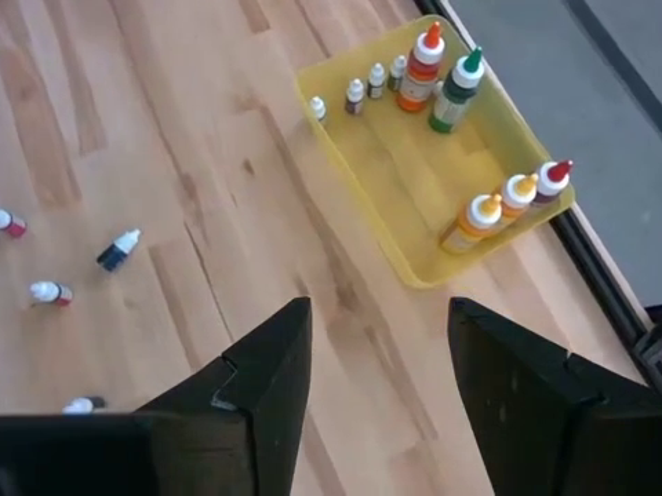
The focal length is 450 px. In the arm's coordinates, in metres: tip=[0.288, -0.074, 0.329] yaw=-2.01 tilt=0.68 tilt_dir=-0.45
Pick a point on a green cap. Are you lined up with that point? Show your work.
Green cap: pixel (473, 61)
Spot straight below the gripper: (351, 375)
Error right in the picture ≈ 0.112 m
Error up in the picture ≈ 0.280 m
Picture right, in the arm's axes = (cos(yaw), sin(yaw)) = (cos(-2.01), sin(-2.01)) = (-0.425, -0.905)
Picture up, in the arm's axes = (-sin(yaw), cos(yaw)) = (0.905, -0.425)
Move = error right · picture right + error up · picture up = 0.112 · (-0.425, -0.905) + 0.280 · (0.905, -0.425) = (0.206, -0.220) m
New position = tip + move = (0.288, -0.074) + (0.206, -0.220) = (0.494, -0.294) m
Length of the move = √(0.206² + (-0.220)²) = 0.301 m
Lined up (within 0.02 m)? 0.301 ≥ 0.02, so no
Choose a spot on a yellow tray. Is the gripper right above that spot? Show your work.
Yellow tray: pixel (414, 170)
Spot straight below the gripper: (351, 375)
Error right in the picture ≈ 0.070 m
Error up in the picture ≈ 0.221 m
Picture right, in the arm's axes = (cos(yaw), sin(yaw)) = (cos(-2.01), sin(-2.01)) = (-0.425, -0.905)
Picture up, in the arm's axes = (-sin(yaw), cos(yaw)) = (0.905, -0.425)
Move = error right · picture right + error up · picture up = 0.070 · (-0.425, -0.905) + 0.221 · (0.905, -0.425) = (0.170, -0.157) m
New position = tip + move = (0.288, -0.074) + (0.170, -0.157) = (0.458, -0.231) m
Length of the move = √(0.170² + (-0.157)²) = 0.231 m
Lined up (within 0.02 m)? 0.231 ≥ 0.02, so no
